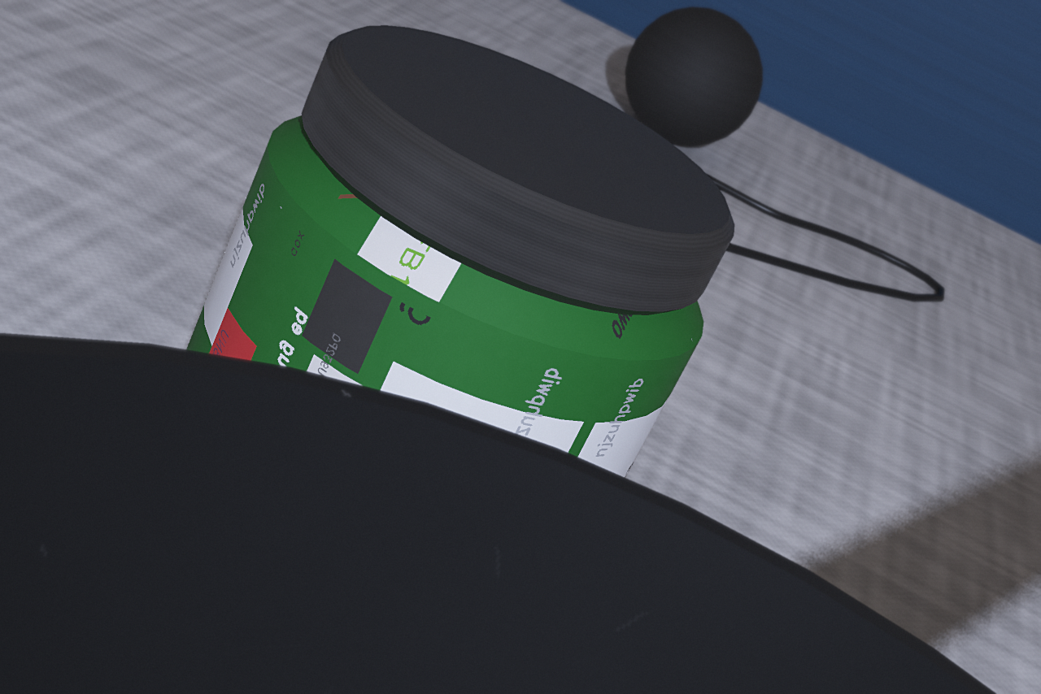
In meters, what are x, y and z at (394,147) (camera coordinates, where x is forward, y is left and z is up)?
(0.243, 0.019, 0.029)

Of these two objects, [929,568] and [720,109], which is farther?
[720,109]

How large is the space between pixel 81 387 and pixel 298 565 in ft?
0.109

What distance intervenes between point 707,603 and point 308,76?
416mm

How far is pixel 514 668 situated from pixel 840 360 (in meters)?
0.377

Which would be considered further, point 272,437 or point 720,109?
point 720,109

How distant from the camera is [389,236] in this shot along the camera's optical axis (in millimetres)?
246

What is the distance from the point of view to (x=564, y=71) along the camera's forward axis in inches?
28.26

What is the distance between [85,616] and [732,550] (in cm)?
6.6

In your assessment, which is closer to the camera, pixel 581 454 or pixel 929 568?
pixel 581 454

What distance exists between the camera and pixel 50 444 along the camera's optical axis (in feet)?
0.498

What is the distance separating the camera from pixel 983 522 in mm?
470

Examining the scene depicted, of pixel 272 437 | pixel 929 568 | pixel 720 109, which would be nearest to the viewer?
pixel 272 437

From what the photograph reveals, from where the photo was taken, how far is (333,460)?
6.55 inches

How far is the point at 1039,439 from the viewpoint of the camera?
0.557m

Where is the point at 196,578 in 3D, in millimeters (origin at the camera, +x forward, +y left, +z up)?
(169, 33, -24)

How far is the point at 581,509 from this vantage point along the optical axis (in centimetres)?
17.2

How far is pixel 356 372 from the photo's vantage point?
25.0 cm

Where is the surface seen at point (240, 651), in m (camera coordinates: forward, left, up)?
(0.175, 0.030, -0.032)

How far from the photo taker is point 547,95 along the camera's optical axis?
289mm

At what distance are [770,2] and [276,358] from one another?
829 millimetres

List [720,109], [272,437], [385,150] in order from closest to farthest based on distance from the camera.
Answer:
[272,437] < [385,150] < [720,109]

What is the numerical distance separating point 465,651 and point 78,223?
242mm
